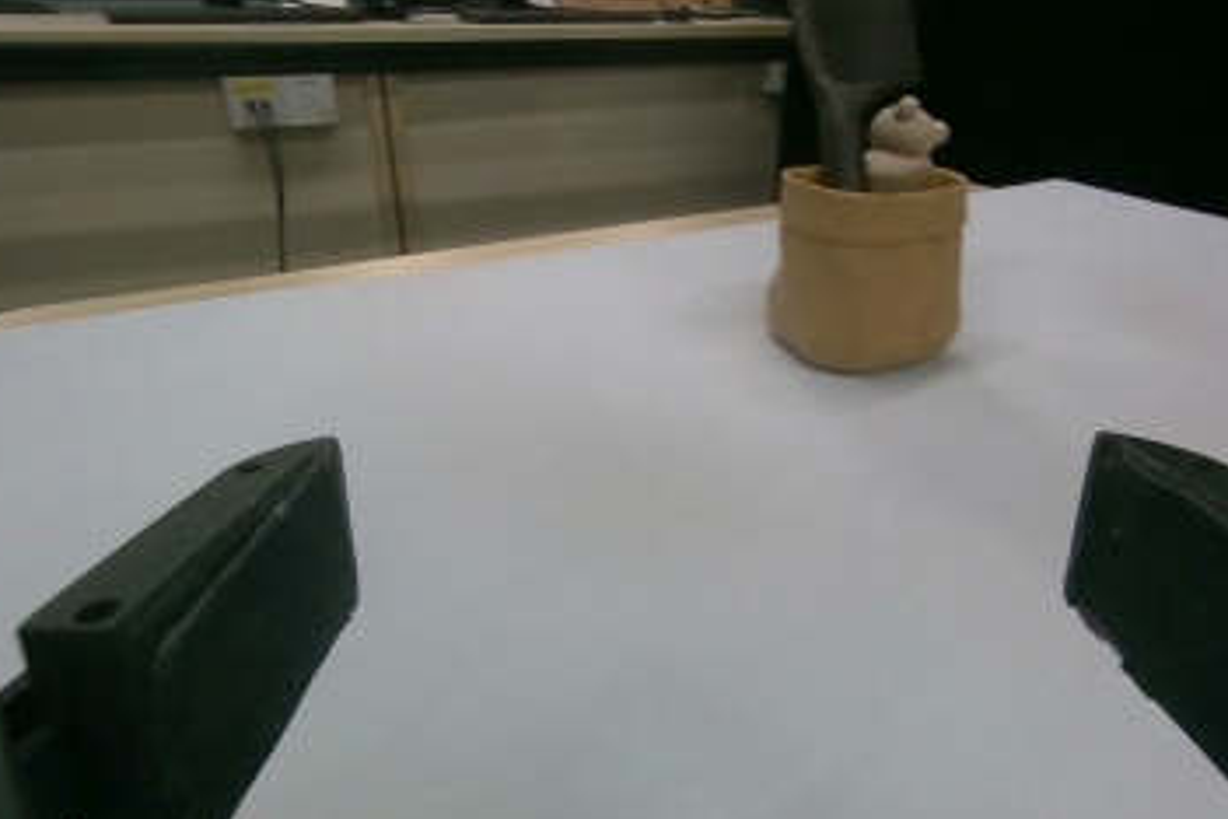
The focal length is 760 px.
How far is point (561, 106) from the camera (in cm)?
152.1
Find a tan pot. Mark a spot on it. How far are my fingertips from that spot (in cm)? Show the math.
Where the fingertips would meet: at (698, 467), depth ~ 11.4 cm
Tan pot: at (862, 292), depth ~ 30.7 cm
Forward = object depth - fingertip depth = 30.7 - 11.4 = 19.3 cm
Right of the fingertips ~ 8.3 cm
Down from the fingertips ~ -5.8 cm
Distance = sqrt(forward**2 + right**2 + down**2) = sqrt(19.3**2 + 8.3**2 + (-5.8)**2) = 21.8 cm
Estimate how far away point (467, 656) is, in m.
0.192
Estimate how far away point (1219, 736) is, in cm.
7.1
